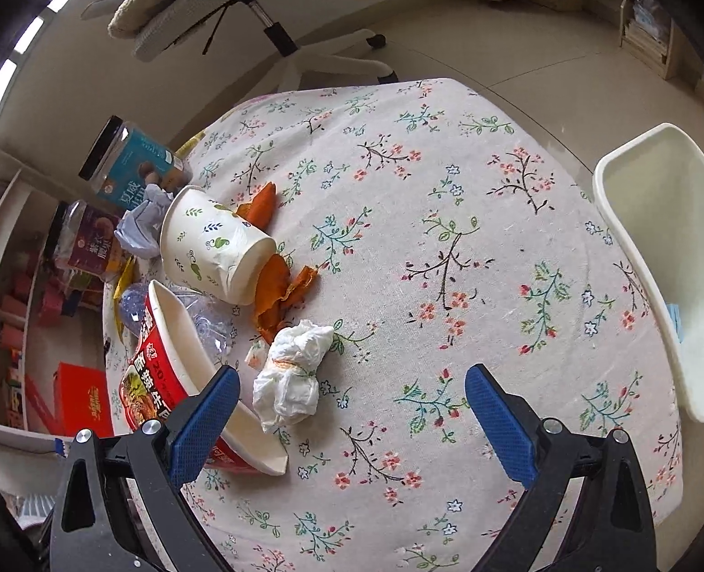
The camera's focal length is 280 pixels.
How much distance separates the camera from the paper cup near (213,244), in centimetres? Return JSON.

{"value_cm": 16.6}

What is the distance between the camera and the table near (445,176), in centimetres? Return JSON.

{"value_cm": 17.8}

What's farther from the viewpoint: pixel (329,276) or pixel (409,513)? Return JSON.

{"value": "pixel (329,276)"}

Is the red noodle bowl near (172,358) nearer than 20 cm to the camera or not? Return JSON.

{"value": true}

